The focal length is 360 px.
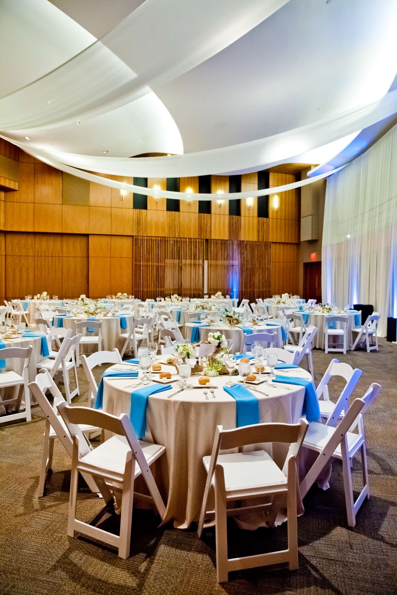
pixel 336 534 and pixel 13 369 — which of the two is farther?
pixel 13 369

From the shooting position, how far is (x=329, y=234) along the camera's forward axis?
15.7 m

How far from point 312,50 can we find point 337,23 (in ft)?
2.11

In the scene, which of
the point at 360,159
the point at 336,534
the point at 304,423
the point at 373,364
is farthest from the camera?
the point at 360,159

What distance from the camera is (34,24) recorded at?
679cm

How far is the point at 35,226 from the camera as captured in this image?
1462 centimetres

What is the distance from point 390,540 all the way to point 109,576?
1712 millimetres

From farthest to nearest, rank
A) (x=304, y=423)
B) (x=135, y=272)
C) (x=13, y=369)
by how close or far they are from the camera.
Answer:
(x=135, y=272) → (x=13, y=369) → (x=304, y=423)

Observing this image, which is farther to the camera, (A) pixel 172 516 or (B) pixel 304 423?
(A) pixel 172 516

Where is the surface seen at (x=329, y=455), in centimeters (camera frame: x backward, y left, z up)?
(-226, -81, -98)

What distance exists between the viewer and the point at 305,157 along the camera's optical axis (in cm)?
1398

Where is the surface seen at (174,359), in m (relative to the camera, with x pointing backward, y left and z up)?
(-3.28, 0.22, -0.56)

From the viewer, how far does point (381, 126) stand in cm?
1041

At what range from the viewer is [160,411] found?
94.4 inches

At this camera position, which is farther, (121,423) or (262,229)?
(262,229)

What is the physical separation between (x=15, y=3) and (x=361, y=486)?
8633mm

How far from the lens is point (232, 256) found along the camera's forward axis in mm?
16844

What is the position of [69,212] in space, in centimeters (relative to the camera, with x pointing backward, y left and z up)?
(-1490, 528, 348)

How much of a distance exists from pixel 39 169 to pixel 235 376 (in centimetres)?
1469

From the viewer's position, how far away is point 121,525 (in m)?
2.06

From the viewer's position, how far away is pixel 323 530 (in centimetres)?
236

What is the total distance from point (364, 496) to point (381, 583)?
2.40 ft

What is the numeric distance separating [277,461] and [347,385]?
29.6 inches
